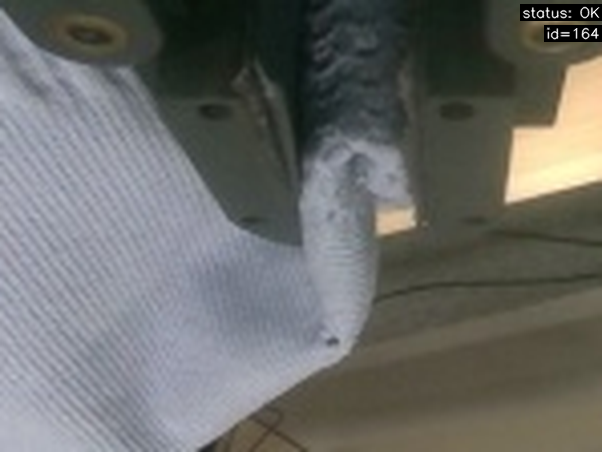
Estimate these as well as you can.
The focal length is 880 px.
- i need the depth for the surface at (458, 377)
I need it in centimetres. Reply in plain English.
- It's roughly 196 cm from the lens.
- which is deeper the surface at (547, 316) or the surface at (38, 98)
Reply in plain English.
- The surface at (547, 316) is deeper.
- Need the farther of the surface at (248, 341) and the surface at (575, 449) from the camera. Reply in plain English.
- The surface at (575, 449) is the more distant one.
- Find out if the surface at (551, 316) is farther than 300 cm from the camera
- no
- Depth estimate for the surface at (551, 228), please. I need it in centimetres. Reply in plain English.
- 150 cm, roughly.
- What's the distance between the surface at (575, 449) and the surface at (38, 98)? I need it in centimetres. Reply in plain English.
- It's about 148 cm.
